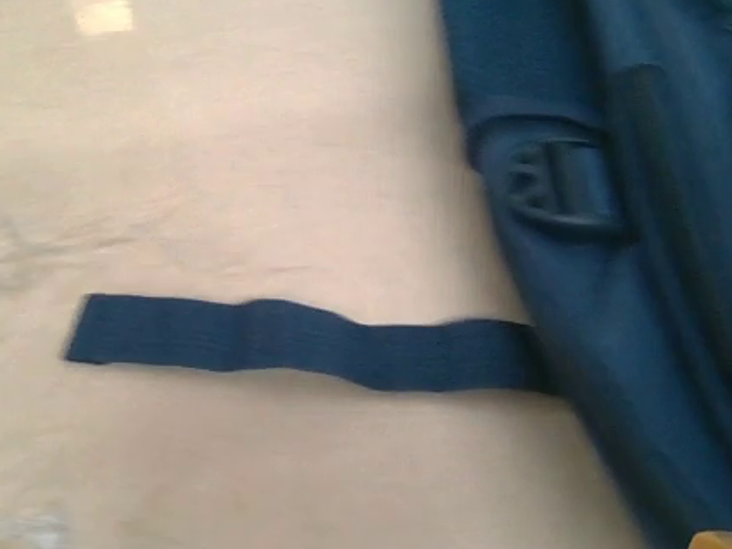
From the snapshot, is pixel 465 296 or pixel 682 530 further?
pixel 465 296

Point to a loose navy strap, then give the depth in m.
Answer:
(290, 344), 0.208 m

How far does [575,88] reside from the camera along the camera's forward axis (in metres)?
0.227

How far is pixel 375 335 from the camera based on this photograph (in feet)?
0.708

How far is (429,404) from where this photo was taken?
0.203 meters

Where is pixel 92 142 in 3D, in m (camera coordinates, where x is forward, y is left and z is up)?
(0.265, 0.107, 0.052)

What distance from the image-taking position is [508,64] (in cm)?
23.1

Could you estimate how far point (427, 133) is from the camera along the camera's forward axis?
0.262 metres

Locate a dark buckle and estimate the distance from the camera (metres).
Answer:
[560,189], 0.205 metres

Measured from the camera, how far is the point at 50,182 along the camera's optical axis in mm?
254

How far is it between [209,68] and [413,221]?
0.114 meters

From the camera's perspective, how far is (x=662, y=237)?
0.192 metres

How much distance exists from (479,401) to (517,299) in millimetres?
38

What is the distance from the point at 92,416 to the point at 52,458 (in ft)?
0.055

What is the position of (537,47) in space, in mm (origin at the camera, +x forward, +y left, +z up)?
(236, -57, 76)

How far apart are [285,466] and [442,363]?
0.188 ft

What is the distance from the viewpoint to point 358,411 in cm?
20.2

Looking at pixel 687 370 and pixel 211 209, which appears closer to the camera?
pixel 687 370
